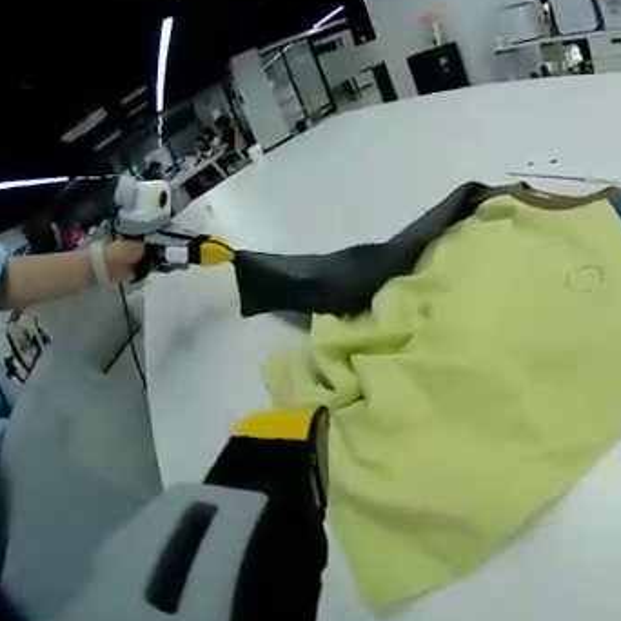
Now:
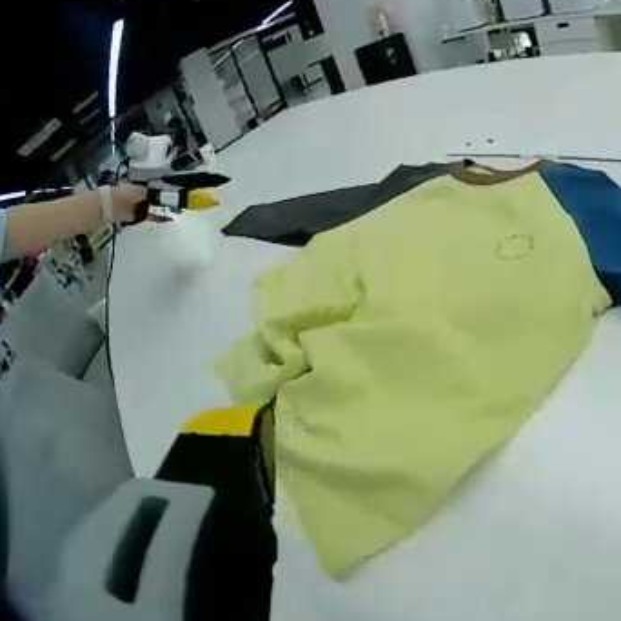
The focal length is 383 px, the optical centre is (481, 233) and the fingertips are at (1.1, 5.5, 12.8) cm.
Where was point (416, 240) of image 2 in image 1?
[481, 266]
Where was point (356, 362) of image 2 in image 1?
[413, 393]
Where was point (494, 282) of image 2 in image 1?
[562, 316]
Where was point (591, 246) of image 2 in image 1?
out of view
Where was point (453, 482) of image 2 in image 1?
[509, 528]
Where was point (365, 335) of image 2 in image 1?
[424, 364]
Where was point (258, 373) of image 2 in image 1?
[309, 392]
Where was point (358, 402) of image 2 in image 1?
[413, 436]
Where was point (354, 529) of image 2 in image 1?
[400, 567]
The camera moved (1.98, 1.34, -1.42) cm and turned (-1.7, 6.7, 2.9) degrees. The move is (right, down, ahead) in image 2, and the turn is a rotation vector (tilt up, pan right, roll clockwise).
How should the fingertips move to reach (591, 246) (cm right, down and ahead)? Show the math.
Match in image 1: out of view, so can't triangulate
Estimated depth: about 29.2 cm
Right of the camera: about 8.6 cm
Down from the camera: about 1.0 cm
Offset = (right, down, depth) - fingertips = (8.6, 1.0, 29.2) - (1.1, 5.5, 12.8) = (7.5, -4.5, 16.4) cm
Between the fingers? no
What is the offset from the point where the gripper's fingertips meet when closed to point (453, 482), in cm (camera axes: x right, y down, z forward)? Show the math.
Match in image 1: (509, 528)
Lens distortion: too large to triangulate
Estimated depth: about 17.0 cm
Right of the camera: about -1.5 cm
Down from the camera: about 13.0 cm
Offset = (right, down, depth) - fingertips = (-1.5, 13.0, 17.0) - (1.1, 5.5, 12.8) = (-2.6, 7.5, 4.2) cm
Between the fingers? no
